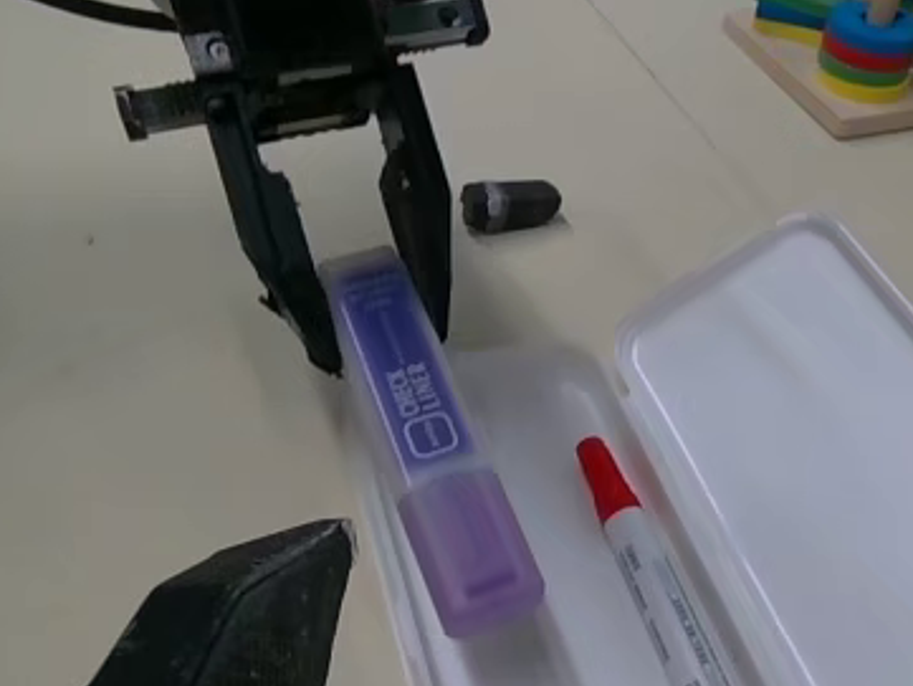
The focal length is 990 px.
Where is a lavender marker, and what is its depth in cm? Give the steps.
Location: (466, 535)
Edges: (375, 461), (466, 423)
Span in pixels = √((466 − 375)² + (461 − 423)²) = 99 px
Physical span ≈ 2.7 cm
Depth = focal length × physical span / span in pixels = 990 × 2.7 / 99 = 27.0 cm
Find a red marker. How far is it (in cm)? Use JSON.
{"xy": [684, 646], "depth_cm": 27.9}
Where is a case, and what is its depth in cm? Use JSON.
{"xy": [835, 477], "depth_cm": 29.5}
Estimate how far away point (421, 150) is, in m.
0.30
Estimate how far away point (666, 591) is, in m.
0.29
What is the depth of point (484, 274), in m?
0.39
